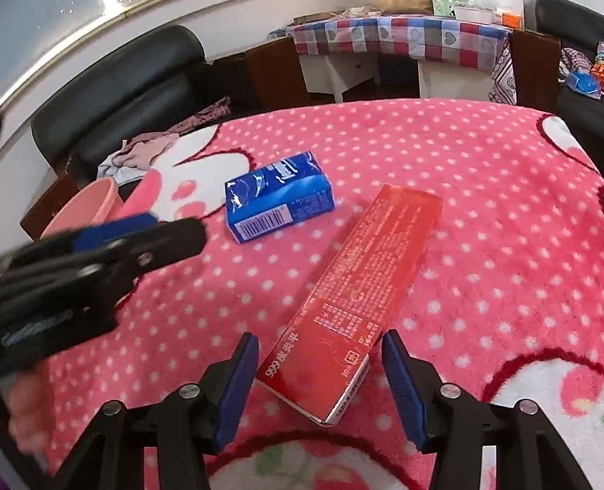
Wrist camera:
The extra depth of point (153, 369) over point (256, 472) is 5 cm.
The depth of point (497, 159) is 19 cm.
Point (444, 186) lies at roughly 19 cm from the camera.
